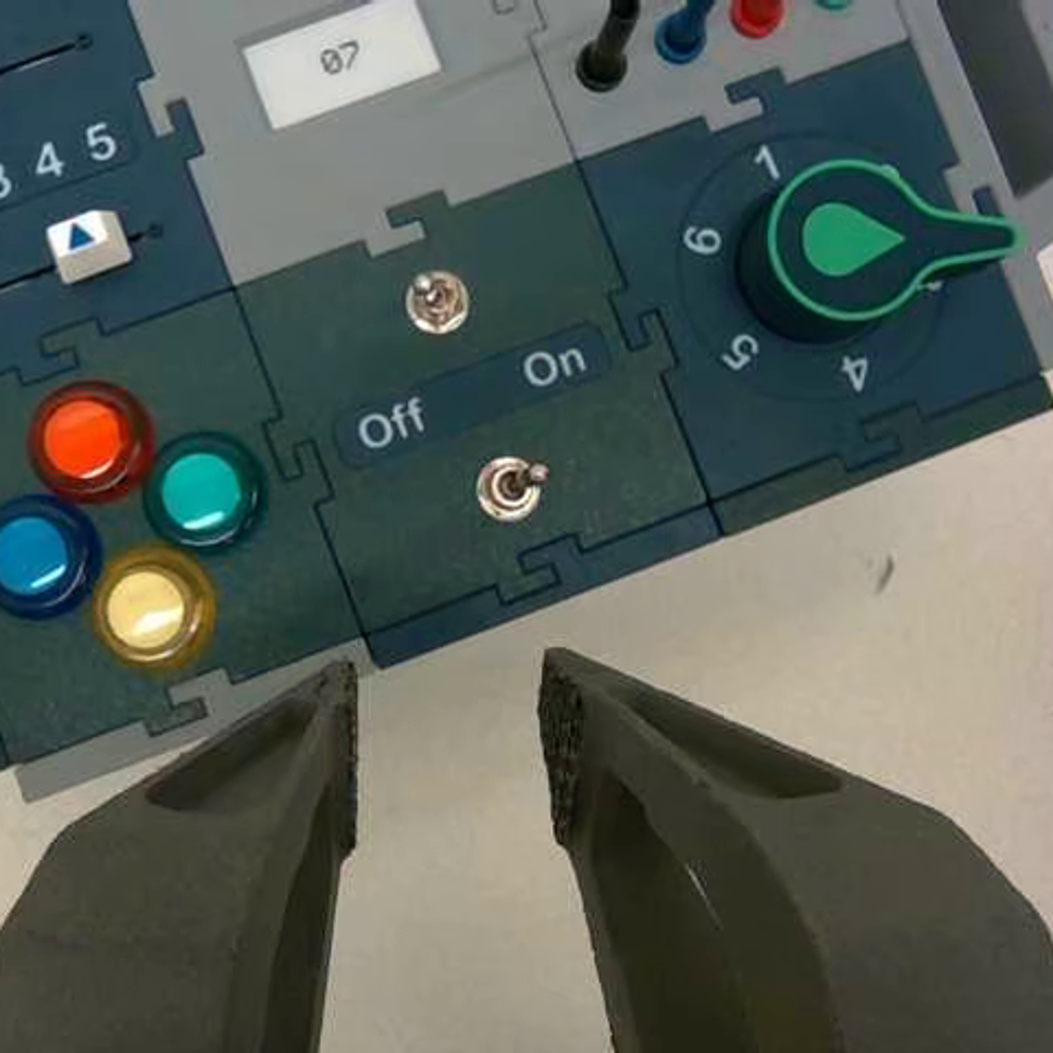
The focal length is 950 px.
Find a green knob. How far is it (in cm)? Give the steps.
Pixel: (854, 240)
Edges: (828, 162), (903, 306)
Size in the image = sqrt((903 - 828)**2 + (306 - 162)**2) = 162 px
Physical size ~ 4.1 cm
Depth = focal length * physical size / size in the image = 950 * 4.1 / 162 = 24.0 cm
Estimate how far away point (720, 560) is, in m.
0.344
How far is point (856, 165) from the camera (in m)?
0.237
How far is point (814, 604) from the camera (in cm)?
34.4
